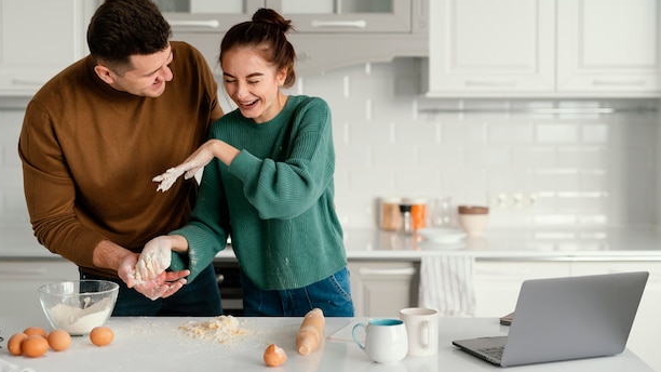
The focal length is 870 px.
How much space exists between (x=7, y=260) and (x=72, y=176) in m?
1.20

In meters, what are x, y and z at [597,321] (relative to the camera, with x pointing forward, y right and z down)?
(1.81, 0.56, 0.28)

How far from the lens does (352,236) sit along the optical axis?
3818 mm

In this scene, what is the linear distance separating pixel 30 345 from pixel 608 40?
111 inches

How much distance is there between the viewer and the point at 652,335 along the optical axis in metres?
3.53

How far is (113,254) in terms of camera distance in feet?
7.43

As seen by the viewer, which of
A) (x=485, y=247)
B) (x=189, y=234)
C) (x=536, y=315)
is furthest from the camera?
(x=485, y=247)

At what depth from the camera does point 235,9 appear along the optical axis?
11.9 feet

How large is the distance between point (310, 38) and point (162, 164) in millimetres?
1340

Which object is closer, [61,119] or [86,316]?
[86,316]

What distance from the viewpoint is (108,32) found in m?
2.15

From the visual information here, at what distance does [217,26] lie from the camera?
3.60 m

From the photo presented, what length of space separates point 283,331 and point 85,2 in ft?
7.17

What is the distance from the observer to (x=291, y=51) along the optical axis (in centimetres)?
230

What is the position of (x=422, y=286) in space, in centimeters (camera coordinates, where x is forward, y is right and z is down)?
(341, 36, 39)

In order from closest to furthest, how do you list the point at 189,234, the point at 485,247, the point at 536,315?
the point at 536,315, the point at 189,234, the point at 485,247

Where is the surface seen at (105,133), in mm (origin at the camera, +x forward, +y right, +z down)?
(2408, -627, -146)

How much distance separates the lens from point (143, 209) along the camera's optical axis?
8.12 feet

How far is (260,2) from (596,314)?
2.24 m

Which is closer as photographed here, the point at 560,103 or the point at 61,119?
the point at 61,119

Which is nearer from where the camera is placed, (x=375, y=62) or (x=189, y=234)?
(x=189, y=234)

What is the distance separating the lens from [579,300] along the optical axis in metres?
1.77

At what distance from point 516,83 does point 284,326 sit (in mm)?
2035
